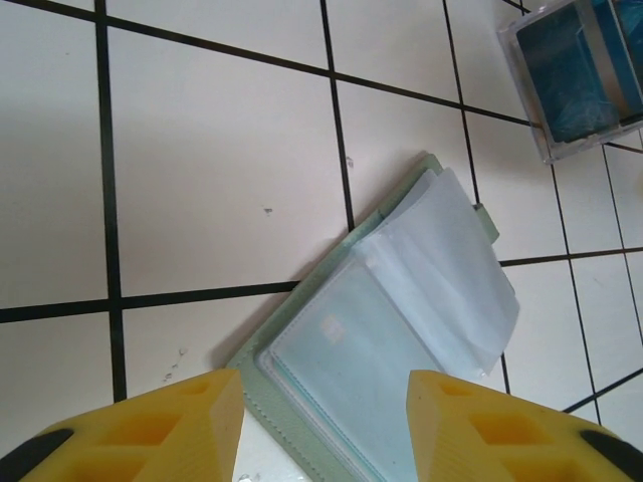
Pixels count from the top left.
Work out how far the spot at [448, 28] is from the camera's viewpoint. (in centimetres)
Estimated at 25.5cm.

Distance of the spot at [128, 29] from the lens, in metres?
Roughly 0.143m.

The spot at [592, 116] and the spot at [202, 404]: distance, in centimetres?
Somewhere around 31.4cm.

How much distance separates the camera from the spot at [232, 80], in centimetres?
16.3cm.

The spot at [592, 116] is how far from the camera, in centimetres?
I'd say 27.4cm.

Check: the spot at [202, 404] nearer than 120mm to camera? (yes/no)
yes

